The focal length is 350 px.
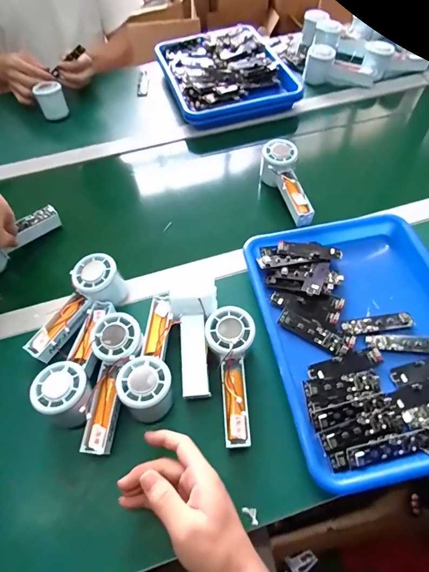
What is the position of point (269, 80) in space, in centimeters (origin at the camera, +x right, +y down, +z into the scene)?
(11.8, -44.2, 75.5)

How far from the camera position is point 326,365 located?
1.418ft

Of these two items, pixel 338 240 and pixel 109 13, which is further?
pixel 109 13

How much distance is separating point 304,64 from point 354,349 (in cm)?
71.5

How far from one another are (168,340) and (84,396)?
0.395ft

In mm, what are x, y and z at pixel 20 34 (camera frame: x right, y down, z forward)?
(-492, -638, 890)

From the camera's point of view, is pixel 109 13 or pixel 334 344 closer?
pixel 334 344

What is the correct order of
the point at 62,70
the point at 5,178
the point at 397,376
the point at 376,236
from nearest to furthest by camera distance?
the point at 397,376, the point at 376,236, the point at 5,178, the point at 62,70

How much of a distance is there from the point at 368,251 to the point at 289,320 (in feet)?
0.59

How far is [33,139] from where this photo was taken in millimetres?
788

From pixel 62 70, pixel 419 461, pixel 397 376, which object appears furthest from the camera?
pixel 62 70

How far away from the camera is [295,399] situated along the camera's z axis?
1.336 feet

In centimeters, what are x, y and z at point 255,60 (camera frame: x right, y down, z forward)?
(9.1, -49.6, 77.1)

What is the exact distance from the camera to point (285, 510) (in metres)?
0.36

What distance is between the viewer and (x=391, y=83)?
776 mm

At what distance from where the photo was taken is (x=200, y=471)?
32.6 centimetres

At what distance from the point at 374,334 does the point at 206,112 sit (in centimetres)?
52.2

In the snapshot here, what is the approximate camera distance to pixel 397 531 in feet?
2.30

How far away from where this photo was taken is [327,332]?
1.471ft

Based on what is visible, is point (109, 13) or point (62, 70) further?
point (109, 13)

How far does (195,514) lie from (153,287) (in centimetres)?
30.2

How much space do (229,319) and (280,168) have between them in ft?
0.99

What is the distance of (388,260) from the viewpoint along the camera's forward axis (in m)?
0.52
